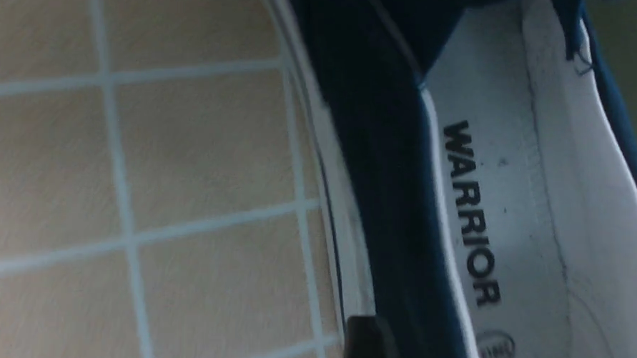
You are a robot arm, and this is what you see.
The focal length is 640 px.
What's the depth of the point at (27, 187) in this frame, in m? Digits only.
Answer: 0.150
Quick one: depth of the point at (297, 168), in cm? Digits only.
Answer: 17.9
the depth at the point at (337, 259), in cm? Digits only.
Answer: 18.3
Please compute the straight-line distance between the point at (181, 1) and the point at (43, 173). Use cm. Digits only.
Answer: 5.5
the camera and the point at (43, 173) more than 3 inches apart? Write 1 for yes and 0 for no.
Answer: 1
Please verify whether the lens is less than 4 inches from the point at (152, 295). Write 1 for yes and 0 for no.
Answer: 0
